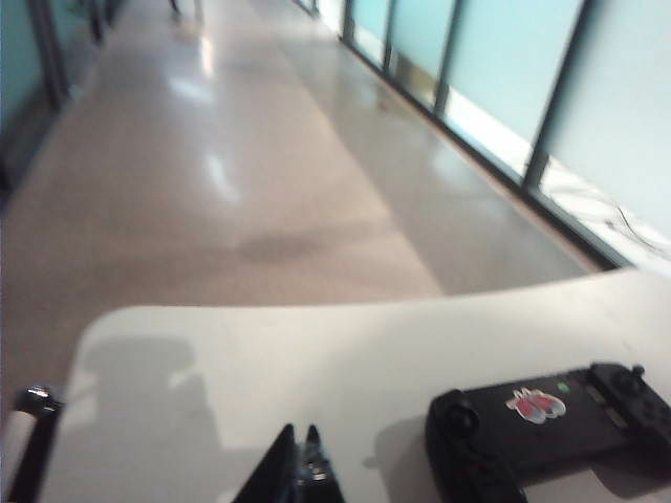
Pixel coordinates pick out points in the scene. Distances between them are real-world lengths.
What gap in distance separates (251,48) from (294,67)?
0.72m

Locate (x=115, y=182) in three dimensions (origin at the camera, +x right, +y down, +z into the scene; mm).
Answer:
(-1032, -316, 2159)

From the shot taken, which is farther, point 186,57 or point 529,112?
point 186,57

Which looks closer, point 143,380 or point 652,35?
point 143,380

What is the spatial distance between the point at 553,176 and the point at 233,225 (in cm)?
165.4

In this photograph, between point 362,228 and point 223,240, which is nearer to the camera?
point 223,240

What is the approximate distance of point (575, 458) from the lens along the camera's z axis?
15.23 inches

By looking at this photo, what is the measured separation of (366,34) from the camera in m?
4.49

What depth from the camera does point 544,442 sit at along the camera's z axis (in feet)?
1.28

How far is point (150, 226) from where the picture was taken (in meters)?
1.90

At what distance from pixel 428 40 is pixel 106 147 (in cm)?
218.8

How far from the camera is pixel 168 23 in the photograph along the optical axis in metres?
5.03

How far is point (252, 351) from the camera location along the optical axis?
1.557 ft

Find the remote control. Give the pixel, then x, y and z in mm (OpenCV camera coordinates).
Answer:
[545, 430], at (168, 148, 399)

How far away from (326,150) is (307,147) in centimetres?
11.2

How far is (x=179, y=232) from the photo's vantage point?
6.166 ft

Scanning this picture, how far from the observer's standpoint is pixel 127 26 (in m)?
4.76

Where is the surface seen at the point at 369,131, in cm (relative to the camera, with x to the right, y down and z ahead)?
(15.9, -77.1, 302.3)
